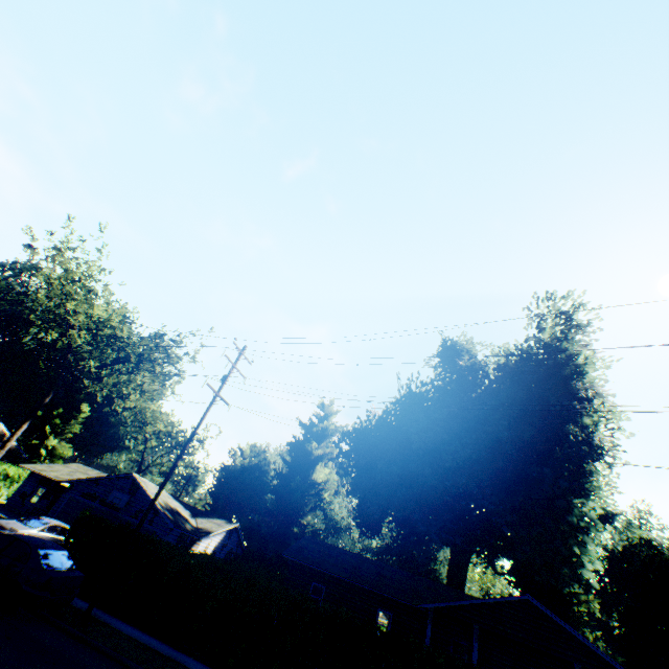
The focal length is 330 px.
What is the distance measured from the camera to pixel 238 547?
35469 mm

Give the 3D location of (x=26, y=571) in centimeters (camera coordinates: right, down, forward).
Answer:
(-956, 735, 1038)

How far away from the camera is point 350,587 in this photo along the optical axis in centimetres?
2466

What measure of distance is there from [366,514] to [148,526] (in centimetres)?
2298

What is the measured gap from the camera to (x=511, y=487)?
24.5 meters

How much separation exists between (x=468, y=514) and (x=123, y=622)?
23708 millimetres

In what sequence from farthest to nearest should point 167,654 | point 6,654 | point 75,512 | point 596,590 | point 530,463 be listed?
point 596,590, point 75,512, point 530,463, point 167,654, point 6,654

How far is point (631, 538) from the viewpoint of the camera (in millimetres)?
43062

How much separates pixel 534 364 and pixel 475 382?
599 cm

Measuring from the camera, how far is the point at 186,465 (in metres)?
53.4

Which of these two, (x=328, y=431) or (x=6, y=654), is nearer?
(x=6, y=654)

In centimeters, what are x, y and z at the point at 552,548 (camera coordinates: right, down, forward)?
(1442, 1414, 2212)

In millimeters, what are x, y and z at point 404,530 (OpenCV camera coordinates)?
(6650, 18750, 32000)

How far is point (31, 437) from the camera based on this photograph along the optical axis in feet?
187

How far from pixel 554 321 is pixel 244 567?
32.6m

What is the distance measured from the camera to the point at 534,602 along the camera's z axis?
18906 mm

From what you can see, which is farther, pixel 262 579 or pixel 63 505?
pixel 63 505

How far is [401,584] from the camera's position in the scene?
25.6 m

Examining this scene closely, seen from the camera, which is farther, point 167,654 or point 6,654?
point 167,654

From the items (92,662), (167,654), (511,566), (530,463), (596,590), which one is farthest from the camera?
(596,590)

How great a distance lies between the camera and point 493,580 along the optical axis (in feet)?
240

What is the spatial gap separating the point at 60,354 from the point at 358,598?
5971 cm

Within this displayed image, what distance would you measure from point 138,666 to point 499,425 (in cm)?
3030
